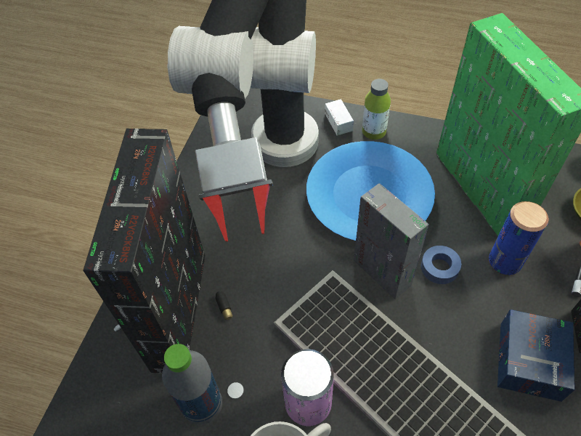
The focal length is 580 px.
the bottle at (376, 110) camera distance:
104 centimeters
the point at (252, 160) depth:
80 centimeters
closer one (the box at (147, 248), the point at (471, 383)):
the box at (147, 248)
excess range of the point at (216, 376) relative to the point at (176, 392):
15 centimeters
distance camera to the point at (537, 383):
78 centimeters
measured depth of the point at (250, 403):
82 centimeters
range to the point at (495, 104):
84 centimeters
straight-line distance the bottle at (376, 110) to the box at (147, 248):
55 centimeters
